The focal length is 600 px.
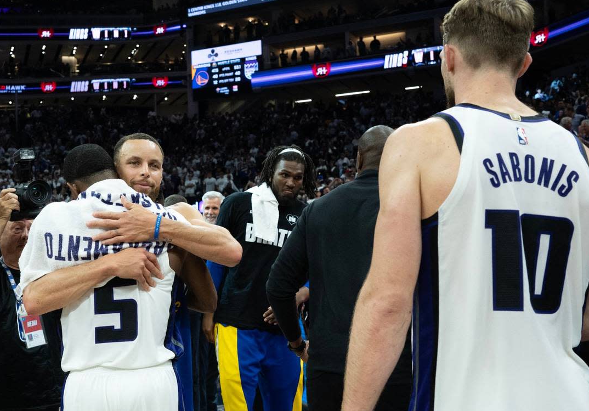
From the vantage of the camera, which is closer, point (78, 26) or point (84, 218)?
point (84, 218)

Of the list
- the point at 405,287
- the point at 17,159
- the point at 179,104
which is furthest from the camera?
the point at 179,104

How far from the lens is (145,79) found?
111 feet

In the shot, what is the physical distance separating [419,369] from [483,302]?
25cm

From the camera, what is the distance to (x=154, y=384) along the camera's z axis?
94.6 inches

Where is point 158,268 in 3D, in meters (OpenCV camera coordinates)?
(-0.57, 0.26, 2.51)

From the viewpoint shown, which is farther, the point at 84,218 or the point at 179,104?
the point at 179,104

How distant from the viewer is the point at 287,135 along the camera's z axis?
2621 cm

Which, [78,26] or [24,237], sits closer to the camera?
[24,237]

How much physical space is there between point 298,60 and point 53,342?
2750 centimetres

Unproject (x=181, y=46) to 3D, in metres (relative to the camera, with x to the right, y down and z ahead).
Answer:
(-6.83, -9.60, 36.65)

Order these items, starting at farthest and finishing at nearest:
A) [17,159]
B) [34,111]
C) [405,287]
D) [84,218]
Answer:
[34,111], [17,159], [84,218], [405,287]

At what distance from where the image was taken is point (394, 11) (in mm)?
26879

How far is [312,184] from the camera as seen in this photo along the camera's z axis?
15.2ft

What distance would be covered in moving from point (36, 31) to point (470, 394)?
37.3 meters

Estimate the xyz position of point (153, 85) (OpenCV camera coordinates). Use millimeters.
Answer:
(-7888, -6711, 33821)

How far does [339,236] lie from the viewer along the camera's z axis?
2662 millimetres

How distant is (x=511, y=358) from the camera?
1.48 meters

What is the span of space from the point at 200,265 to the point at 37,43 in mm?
36346

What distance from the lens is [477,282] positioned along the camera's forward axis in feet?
4.90

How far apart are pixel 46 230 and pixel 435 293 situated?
1.58 metres

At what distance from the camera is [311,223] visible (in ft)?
9.06

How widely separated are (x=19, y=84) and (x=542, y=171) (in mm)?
36846
